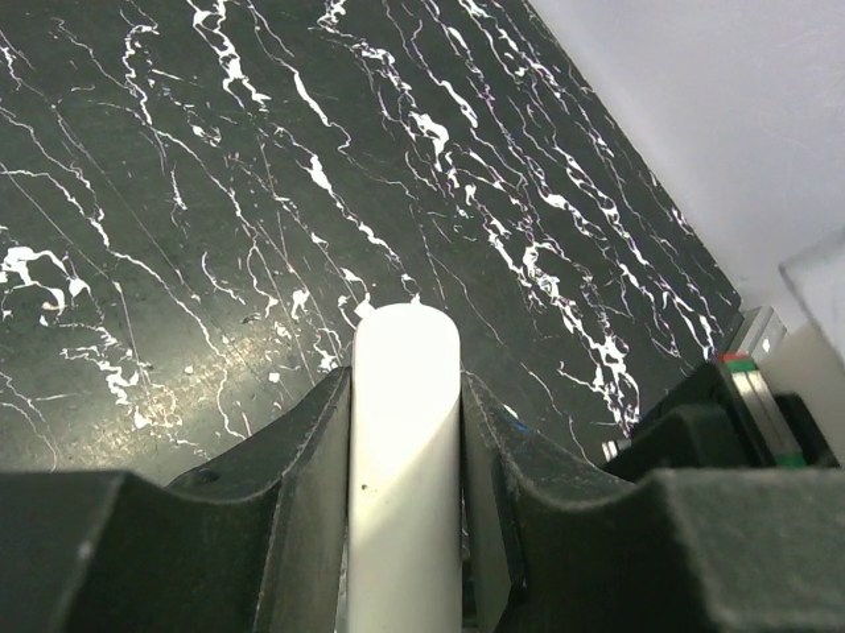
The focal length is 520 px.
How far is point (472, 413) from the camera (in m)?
0.114
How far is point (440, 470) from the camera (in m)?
0.124
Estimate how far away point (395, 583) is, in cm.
11.8
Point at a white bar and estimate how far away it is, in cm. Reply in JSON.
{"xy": [403, 576], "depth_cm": 11.8}
